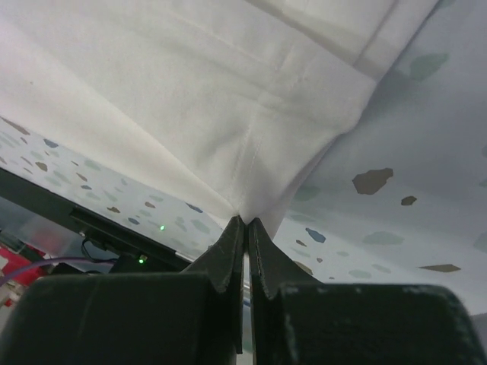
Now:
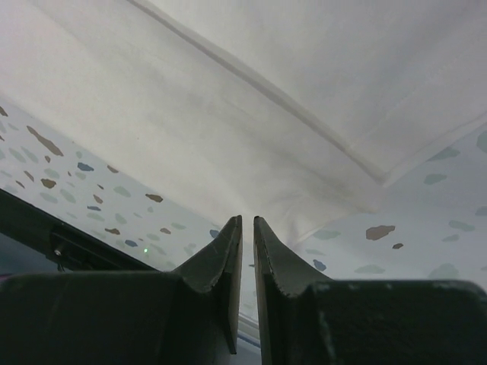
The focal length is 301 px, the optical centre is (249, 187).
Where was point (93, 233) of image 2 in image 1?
[102, 212]
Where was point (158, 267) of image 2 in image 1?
[167, 243]
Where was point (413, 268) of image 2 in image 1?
[444, 233]
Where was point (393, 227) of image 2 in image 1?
[391, 171]
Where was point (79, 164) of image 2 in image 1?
[45, 141]
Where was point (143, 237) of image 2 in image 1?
[138, 214]
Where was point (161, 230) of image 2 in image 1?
[146, 204]
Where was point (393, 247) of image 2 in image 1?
[402, 203]
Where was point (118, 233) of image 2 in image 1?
[118, 211]
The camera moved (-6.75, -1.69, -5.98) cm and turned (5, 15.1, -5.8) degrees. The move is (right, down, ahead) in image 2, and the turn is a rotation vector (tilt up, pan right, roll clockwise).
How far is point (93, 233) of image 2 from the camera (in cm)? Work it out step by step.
Match in image 1: (102, 212)
Lens distortion: small
With the camera's turn undone = (102, 212) rotated by (-5, -15.1, 5.8) degrees = (-20, 224)
Parallax in x = -20 - 93 = -113 px
Pixels from centre = -20 - 249 = -269 px
Depth = (focal length * move right - pixels from centre * move ahead) / parallax = (301 * (-6.75) - (-269) * (-5.98)) / (-113) = (-2031.75 - 1608.62) / (-113) = -3640.37 / (-113) = 32.2 cm
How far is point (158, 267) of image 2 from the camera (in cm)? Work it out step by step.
Match in image 1: (167, 243)
Lens distortion: small
With the camera's turn undone = (167, 243) rotated by (-5, -15.1, 5.8) degrees = (62, 265)
Parallax in x = 62 - 158 = -96 px
Pixels from centre = 62 - 249 = -187 px
Depth = (focal length * move right - pixels from centre * move ahead) / parallax = (301 * (-6.75) - (-187) * (-5.98)) / (-96) = (-2031.75 - 1118.26) / (-96) = -3150.01 / (-96) = 32.8 cm
